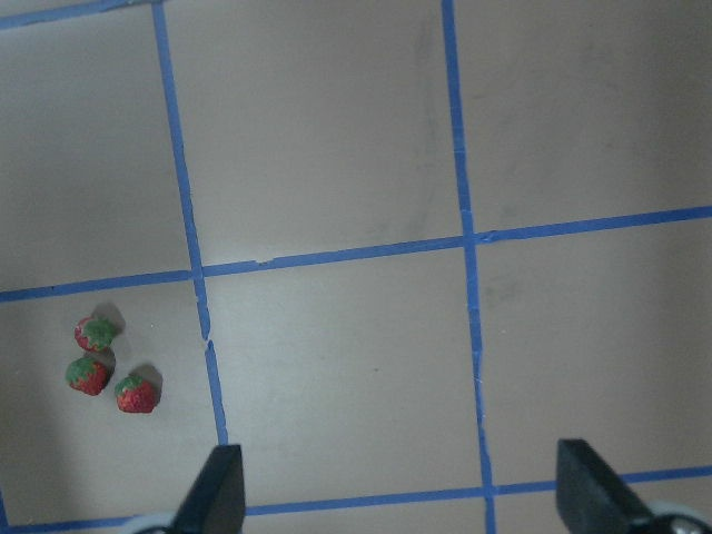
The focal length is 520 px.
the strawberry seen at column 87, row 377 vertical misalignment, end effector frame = 6.9 cm down
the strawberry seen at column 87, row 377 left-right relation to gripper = Left
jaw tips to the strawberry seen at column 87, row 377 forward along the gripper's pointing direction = 28.6 cm
